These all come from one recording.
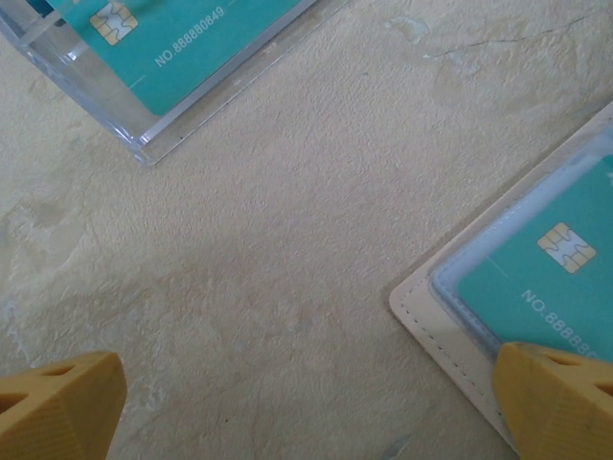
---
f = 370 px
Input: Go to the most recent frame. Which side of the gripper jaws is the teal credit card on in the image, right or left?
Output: right
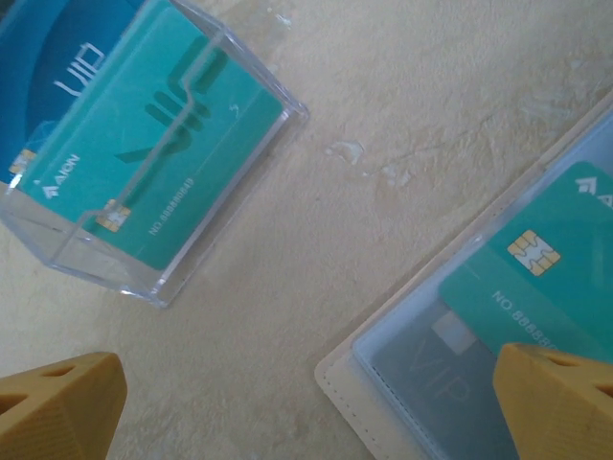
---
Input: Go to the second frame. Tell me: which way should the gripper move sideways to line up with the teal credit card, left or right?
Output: left
